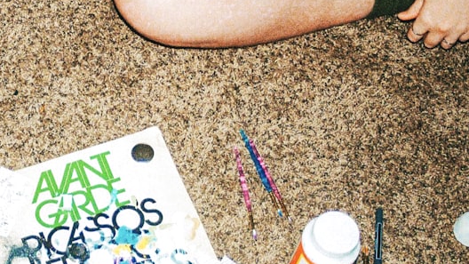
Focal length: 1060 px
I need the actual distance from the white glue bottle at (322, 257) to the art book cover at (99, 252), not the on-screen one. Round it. Just about 0.3 m.
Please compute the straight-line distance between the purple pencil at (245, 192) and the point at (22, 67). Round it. I get 0.3 m.
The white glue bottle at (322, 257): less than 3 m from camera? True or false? true
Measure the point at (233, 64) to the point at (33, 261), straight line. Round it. That's roughly 0.4 m.
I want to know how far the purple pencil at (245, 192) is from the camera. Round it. It's about 1.3 m away.
